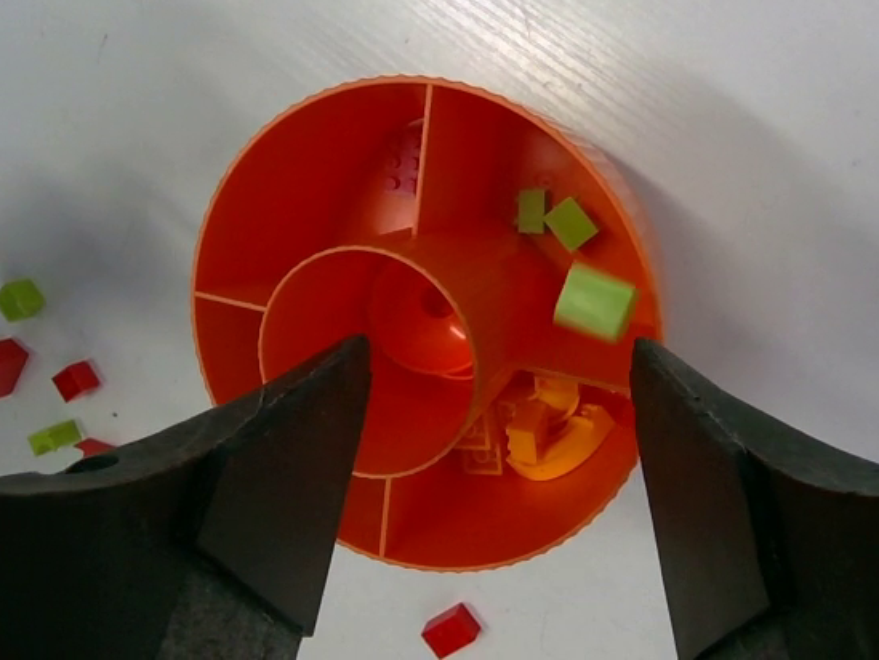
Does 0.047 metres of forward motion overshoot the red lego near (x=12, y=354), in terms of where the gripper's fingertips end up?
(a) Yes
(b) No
b
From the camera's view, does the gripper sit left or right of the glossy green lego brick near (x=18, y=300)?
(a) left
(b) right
b
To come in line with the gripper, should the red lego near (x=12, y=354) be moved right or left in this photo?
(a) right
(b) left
a
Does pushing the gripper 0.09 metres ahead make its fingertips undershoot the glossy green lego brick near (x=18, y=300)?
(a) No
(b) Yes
b
